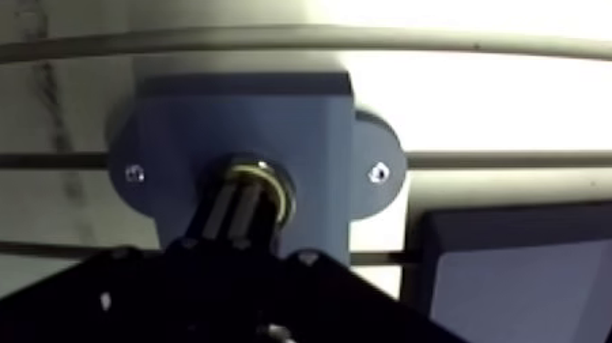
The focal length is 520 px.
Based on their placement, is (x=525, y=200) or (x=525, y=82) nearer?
(x=525, y=82)

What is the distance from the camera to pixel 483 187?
0.213 m

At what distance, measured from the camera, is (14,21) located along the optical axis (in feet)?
0.589

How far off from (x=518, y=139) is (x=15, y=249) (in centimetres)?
24.8

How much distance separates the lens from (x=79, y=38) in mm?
190

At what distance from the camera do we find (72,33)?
183 mm

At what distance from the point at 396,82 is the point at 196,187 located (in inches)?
3.27

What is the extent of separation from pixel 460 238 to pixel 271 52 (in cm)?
10.2

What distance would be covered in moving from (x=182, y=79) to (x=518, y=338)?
0.209 m

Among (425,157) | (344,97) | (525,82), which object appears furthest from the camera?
(425,157)

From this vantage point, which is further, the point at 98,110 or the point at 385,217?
the point at 385,217

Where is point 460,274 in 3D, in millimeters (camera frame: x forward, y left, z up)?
(228, -70, -47)

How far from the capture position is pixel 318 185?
18.5cm

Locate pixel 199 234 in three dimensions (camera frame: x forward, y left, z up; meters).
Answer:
(0.151, 0.031, -0.019)

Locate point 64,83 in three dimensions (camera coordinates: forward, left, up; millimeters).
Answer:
(193, 98, 35)

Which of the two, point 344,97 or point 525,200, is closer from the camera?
point 344,97

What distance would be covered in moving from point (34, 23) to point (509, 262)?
22.8cm

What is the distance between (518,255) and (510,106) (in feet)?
0.235

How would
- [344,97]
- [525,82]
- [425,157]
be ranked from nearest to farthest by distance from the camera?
[344,97] → [525,82] → [425,157]

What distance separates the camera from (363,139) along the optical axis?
0.636 ft

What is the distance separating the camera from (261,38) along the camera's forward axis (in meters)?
0.190

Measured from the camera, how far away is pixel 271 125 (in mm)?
175

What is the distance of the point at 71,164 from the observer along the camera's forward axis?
0.704 ft
